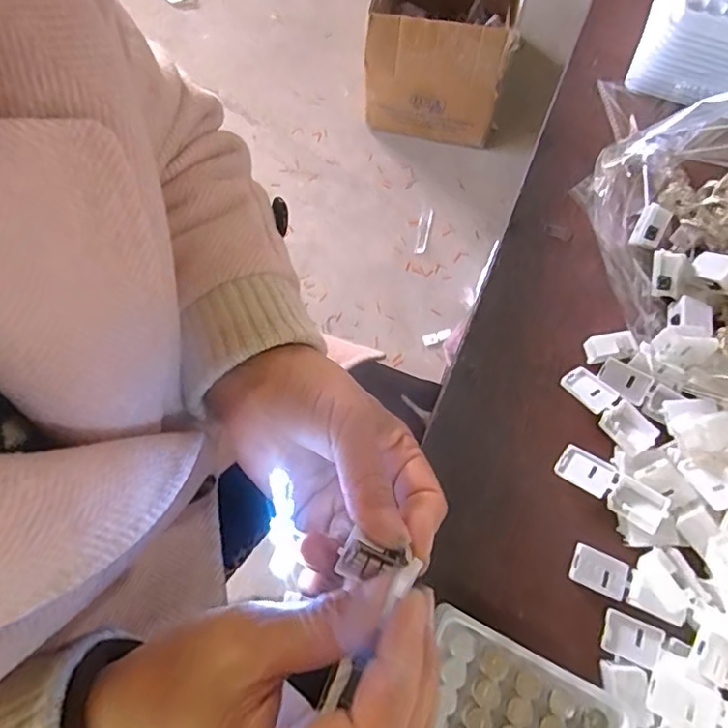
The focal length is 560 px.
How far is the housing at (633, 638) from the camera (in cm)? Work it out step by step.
Opposite edges: (604, 623), (664, 649)
Real size ≈ 3.3 cm
Size in pixels = √((664 - 604)² + (649 - 623)²) = 65 px
Depth = focal length × real size / size in pixels = 560 × 3.3 / 65 = 28.4 cm
